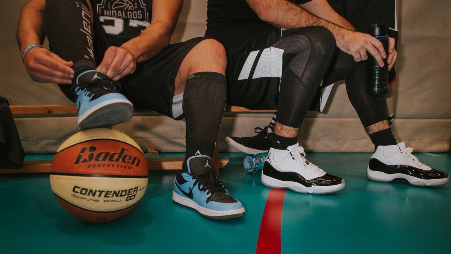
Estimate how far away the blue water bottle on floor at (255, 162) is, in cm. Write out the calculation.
Edge pixels: (243, 161), (264, 161)
Actual span ≈ 13.9 cm
Span in pixels = 264 - 243 = 21 px
Focal length ≈ 300 px
Distance from the camera = focal length × actual span / span in pixels = 300 × 13.9 / 21 = 198.6 cm
